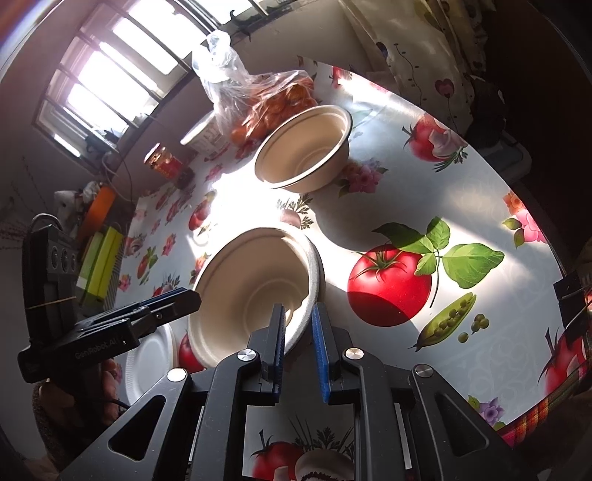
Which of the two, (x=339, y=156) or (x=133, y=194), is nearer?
(x=339, y=156)

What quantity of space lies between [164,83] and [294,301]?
814mm

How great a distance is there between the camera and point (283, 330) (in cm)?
10.1

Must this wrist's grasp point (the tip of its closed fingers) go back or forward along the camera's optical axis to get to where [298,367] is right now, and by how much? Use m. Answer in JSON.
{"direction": "forward", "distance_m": 0.046}

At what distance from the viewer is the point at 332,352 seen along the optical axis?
8.0 centimetres

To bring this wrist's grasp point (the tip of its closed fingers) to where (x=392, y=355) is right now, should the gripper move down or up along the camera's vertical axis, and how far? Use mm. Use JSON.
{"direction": "down", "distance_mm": 38}

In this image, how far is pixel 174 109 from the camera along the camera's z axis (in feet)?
1.816

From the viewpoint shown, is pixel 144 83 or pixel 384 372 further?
pixel 144 83

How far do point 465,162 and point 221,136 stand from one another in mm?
500

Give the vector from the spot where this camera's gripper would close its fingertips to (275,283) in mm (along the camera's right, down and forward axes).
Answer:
(-20, -8, 75)

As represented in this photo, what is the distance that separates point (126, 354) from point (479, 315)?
60.5 cm

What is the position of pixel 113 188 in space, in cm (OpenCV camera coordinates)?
(-74.7, -25.8, 69.0)

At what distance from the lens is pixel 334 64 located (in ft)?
1.643

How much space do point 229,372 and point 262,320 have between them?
0.129m

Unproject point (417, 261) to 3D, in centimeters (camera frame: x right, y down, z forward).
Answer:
(9.5, 0.7, 16.1)

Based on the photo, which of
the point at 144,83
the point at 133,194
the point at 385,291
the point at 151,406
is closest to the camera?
the point at 151,406

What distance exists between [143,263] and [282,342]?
549mm

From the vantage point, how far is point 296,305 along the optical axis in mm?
182

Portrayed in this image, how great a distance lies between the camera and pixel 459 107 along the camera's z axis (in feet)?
0.985

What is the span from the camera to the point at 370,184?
8.57 inches

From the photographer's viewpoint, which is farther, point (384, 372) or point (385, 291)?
point (385, 291)

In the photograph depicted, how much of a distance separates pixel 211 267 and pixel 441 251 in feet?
0.661

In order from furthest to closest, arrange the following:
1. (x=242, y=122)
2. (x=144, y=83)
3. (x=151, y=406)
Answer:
(x=144, y=83)
(x=242, y=122)
(x=151, y=406)

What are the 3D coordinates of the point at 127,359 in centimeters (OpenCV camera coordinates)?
(-30.5, 19.7, 29.7)

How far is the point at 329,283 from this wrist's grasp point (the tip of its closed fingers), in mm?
73

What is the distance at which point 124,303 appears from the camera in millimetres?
472

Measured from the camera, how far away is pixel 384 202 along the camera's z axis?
0.656 ft
